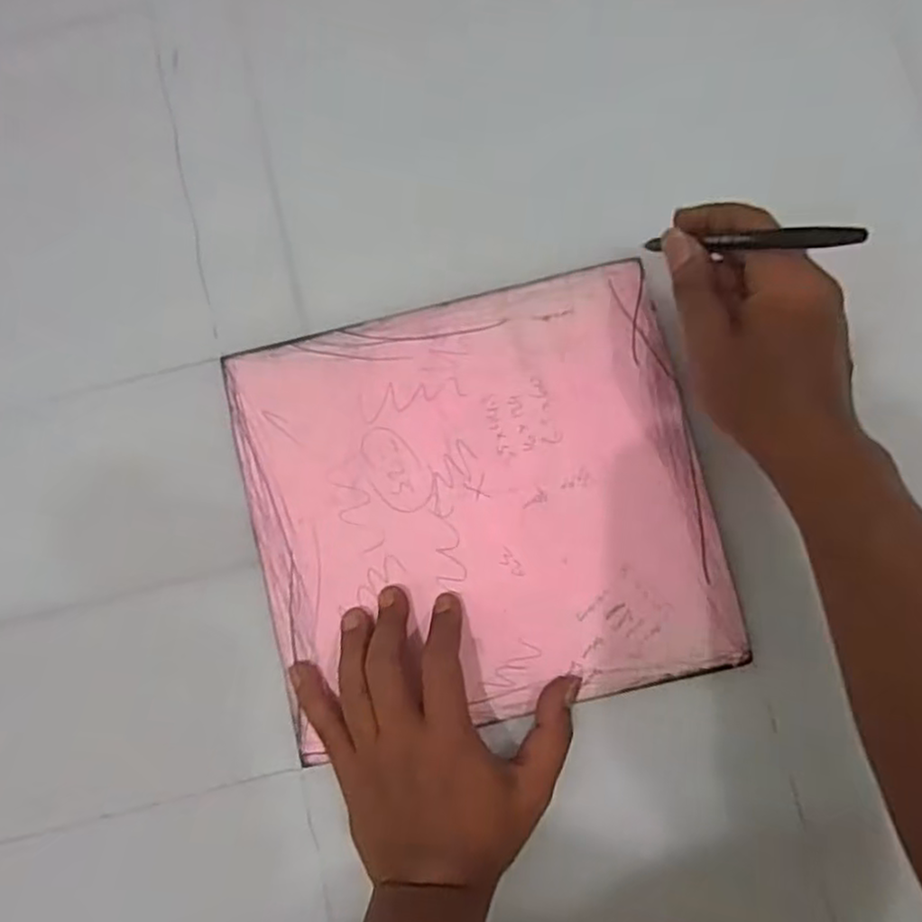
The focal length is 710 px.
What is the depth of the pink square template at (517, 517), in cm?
40.7
